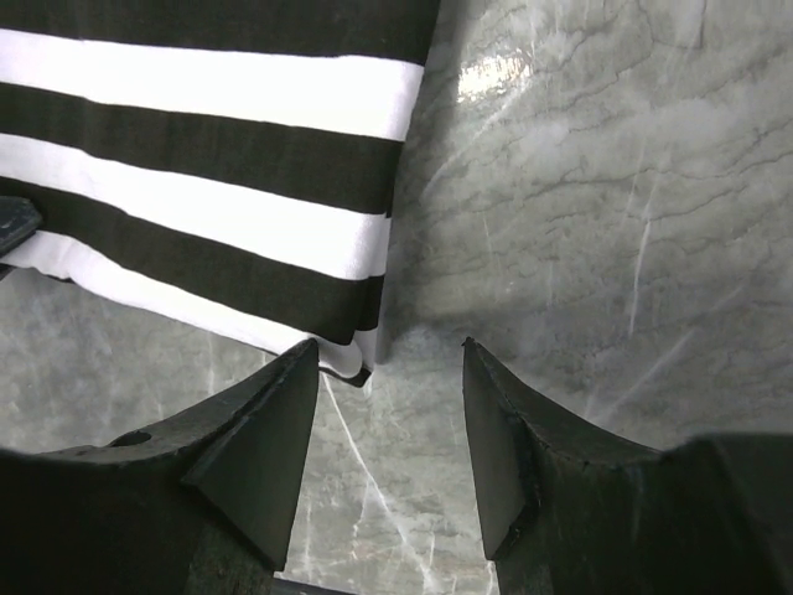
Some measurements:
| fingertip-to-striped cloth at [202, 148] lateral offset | 58 mm to the left. |
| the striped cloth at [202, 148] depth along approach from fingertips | 50 mm. |
